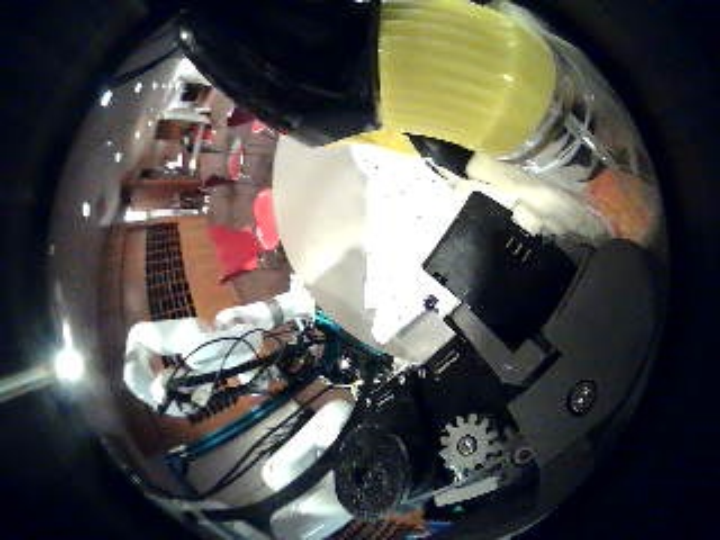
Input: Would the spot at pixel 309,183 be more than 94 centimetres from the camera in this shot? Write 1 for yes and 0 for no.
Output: 0
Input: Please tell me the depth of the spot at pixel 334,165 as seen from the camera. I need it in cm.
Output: 38.9 centimetres
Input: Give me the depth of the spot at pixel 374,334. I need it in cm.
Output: 32.8 centimetres
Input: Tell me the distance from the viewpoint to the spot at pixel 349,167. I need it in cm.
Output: 36.7 centimetres
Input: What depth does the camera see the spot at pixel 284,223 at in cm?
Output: 52.3 centimetres
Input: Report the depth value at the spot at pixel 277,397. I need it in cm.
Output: 56.3 centimetres
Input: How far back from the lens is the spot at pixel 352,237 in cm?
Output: 39.5 centimetres
